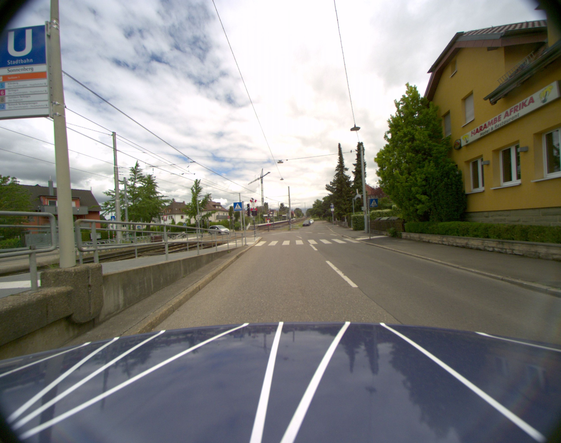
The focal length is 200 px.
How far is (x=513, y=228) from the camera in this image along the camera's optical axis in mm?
7195

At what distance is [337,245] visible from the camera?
12.9 metres

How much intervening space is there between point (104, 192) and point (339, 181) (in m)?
37.2

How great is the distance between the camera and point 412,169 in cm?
1118

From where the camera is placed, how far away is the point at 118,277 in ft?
12.0

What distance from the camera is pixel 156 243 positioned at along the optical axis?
19.0m

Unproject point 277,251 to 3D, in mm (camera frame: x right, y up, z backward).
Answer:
(-257, -1590, -11499)

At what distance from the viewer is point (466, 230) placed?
345 inches

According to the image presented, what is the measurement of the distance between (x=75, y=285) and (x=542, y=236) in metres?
11.4

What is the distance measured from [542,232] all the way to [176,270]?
10966 millimetres

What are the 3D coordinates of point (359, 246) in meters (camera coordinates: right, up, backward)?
(4.87, -1.43, -12.26)

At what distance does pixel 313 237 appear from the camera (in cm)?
2019

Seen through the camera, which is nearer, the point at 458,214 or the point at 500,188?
the point at 500,188

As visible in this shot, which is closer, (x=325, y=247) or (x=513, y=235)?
(x=513, y=235)

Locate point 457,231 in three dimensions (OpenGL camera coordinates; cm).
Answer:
(819, -37, -920)

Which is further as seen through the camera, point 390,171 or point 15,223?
point 15,223

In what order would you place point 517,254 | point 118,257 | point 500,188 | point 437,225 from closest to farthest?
point 118,257
point 517,254
point 500,188
point 437,225

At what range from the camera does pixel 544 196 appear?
645 centimetres

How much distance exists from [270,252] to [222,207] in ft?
227

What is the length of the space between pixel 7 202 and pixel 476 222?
39.0 metres

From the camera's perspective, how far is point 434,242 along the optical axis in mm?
10189

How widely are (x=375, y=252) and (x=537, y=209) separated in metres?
5.42

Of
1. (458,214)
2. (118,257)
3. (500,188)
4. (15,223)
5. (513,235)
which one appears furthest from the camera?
(15,223)
